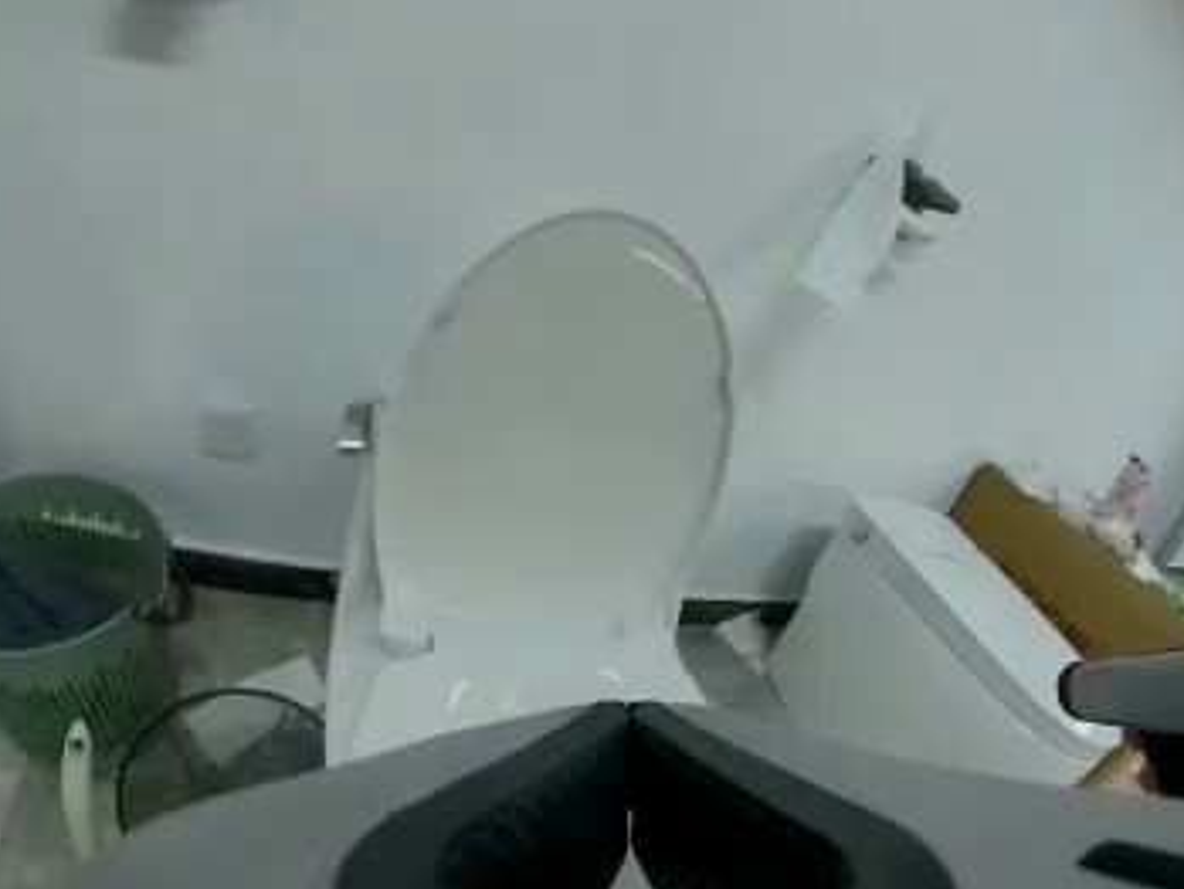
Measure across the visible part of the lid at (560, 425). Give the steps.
Actual size ≈ 35.7 cm
Edges: (378, 425), (731, 425)
Apparent size = 731 − 378 = 353 px
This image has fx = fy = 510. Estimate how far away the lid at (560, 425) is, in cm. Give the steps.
Depth = focal length × actual size / apparent size = 510 × 35.7 / 353 = 51.6 cm
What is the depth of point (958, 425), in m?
1.25
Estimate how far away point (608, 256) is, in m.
0.46
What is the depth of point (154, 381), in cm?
63.5
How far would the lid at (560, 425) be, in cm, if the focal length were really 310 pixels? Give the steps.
Depth = focal length × actual size / apparent size = 310 × 35.7 / 353 = 31.4 cm
